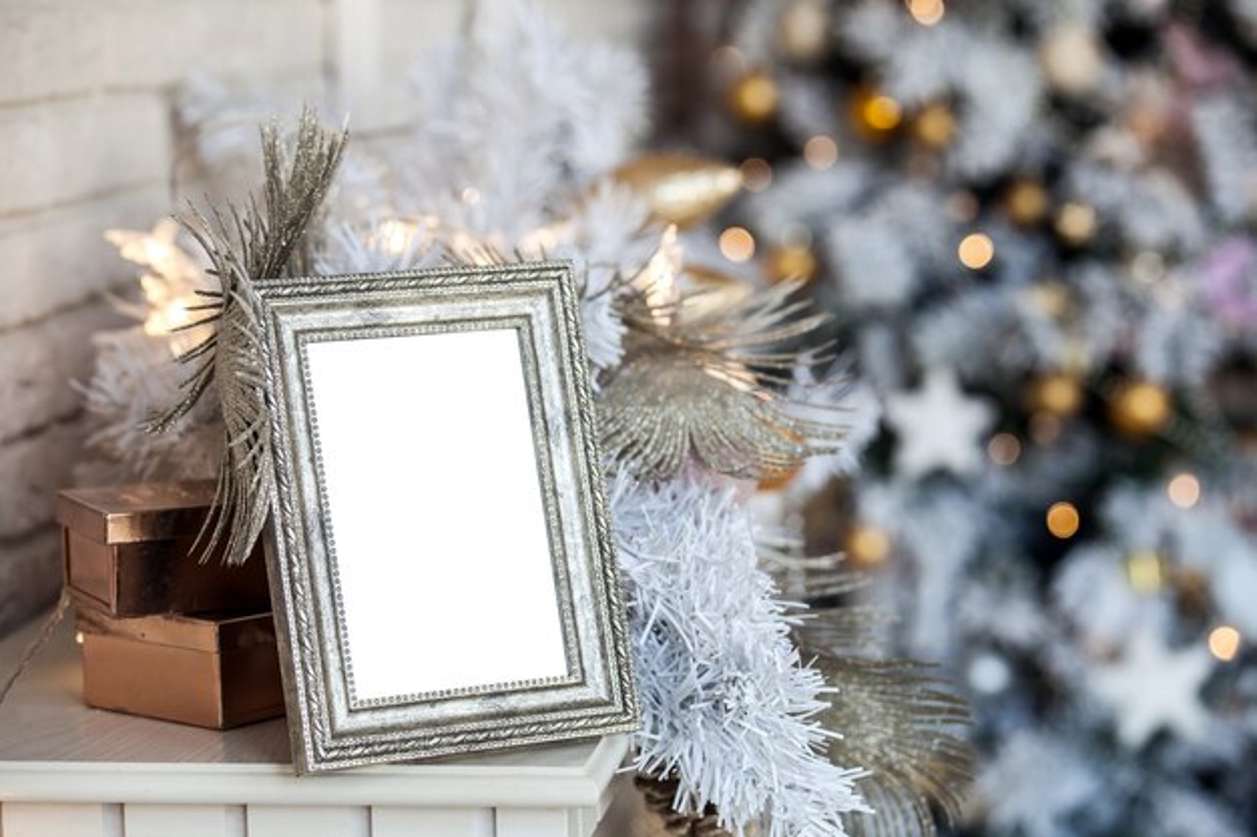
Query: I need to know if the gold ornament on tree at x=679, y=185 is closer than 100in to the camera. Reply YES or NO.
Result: YES
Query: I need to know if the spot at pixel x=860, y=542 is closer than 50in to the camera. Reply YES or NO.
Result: NO
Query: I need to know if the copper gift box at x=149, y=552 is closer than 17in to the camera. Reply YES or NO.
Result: NO
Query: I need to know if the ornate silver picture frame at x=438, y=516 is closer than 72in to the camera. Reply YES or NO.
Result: YES
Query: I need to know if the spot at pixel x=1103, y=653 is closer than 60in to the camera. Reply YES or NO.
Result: NO
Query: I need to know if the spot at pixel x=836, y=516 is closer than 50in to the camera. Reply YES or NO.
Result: NO
